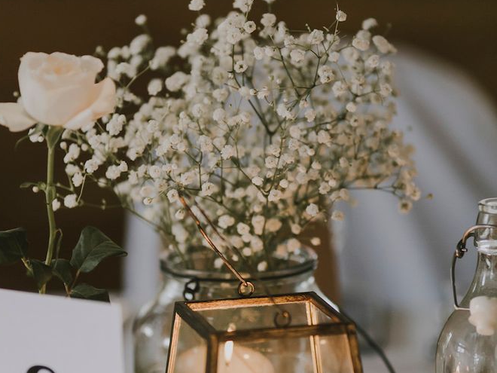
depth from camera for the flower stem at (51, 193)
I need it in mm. ~762 mm
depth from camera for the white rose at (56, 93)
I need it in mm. ~718 mm
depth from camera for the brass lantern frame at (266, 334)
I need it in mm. ~699 mm
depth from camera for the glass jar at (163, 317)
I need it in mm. ~890 mm
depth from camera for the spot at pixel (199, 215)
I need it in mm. ~909 mm
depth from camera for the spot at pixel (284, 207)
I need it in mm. ~879 mm
